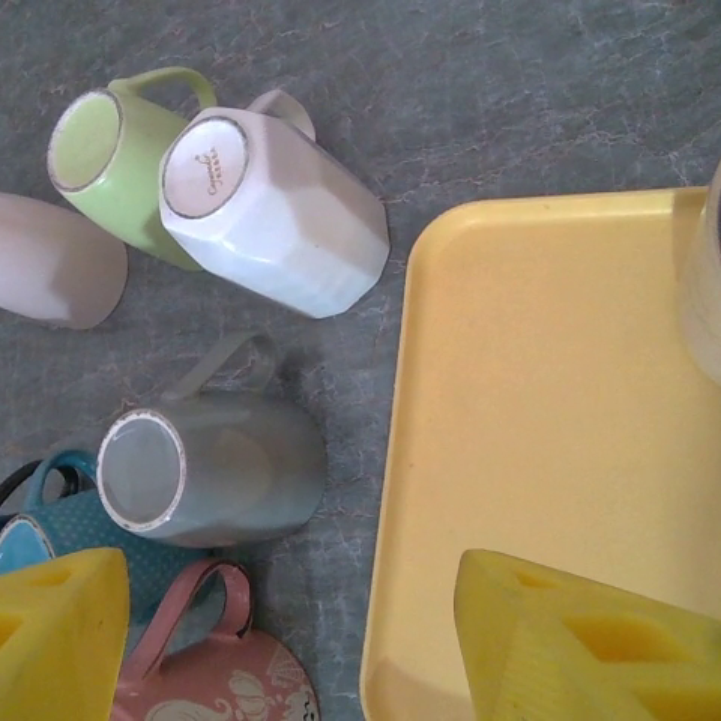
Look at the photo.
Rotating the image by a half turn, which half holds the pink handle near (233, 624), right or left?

right

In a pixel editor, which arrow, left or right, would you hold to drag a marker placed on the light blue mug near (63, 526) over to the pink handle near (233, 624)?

right

